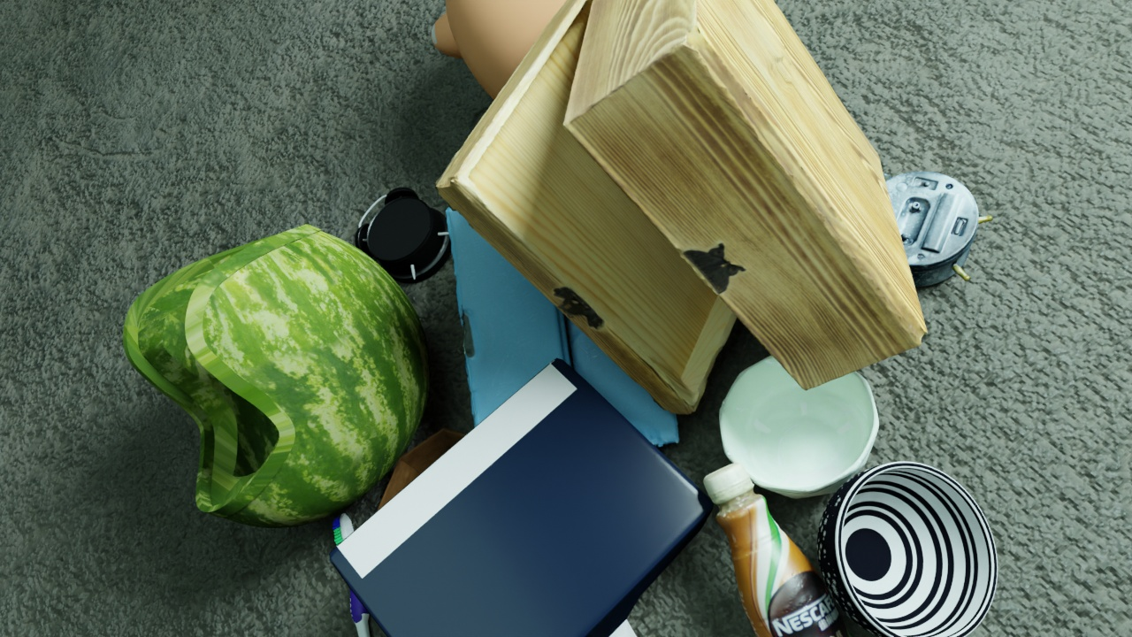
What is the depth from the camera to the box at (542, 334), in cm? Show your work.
Opposite edges: (446, 218), (679, 438)
True span across the line of sight ≈ 27.3 cm
Span in pixels = √((679 - 446)² + (438 - 218)²) = 320 px
Focal length ≈ 810 px
Distance = focal length · true span / span in pixels = 810 · 27.3 / 320 = 69.1 cm
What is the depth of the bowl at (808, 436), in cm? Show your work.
Opposite edges: (719, 427), (878, 427)
True span across the line of sight ≈ 12.4 cm
Span in pixels = 878 - 719 = 159 px
Distance = focal length · true span / span in pixels = 810 · 12.4 / 159 = 63.2 cm
